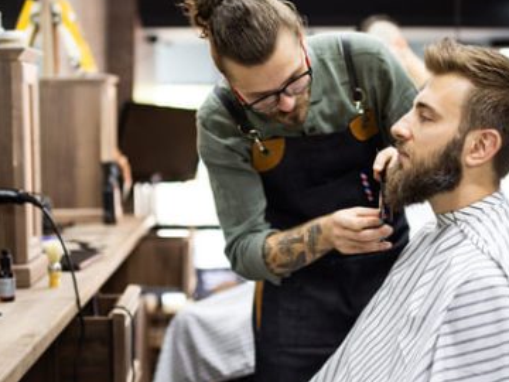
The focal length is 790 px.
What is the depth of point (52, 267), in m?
2.021
